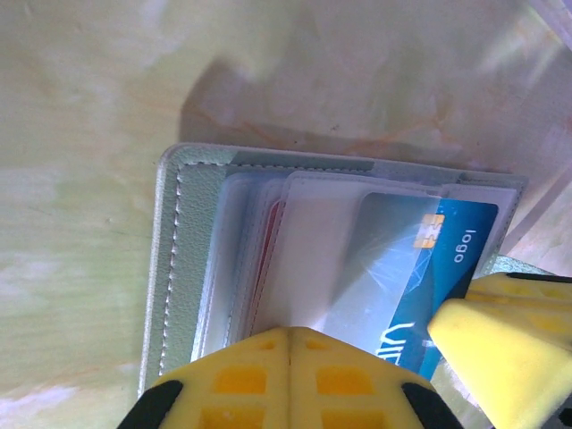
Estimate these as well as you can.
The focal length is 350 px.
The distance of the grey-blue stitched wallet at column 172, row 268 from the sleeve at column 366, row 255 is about 53 mm.
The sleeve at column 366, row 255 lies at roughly 98 mm from the camera.
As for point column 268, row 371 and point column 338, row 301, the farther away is point column 338, row 301.
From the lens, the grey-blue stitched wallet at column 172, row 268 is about 72 mm away.
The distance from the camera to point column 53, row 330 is 70 mm.
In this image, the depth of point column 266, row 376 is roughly 67 mm.
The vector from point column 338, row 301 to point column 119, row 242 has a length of 60 mm.
